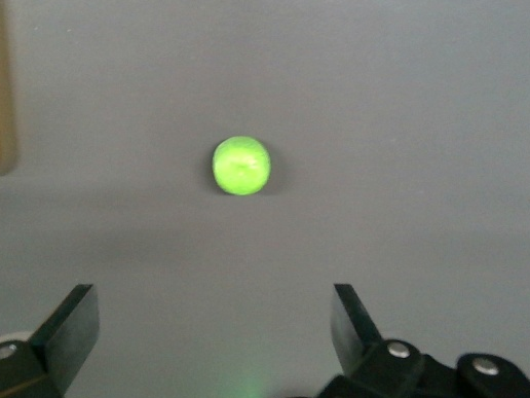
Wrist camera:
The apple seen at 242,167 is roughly 73 millimeters across.
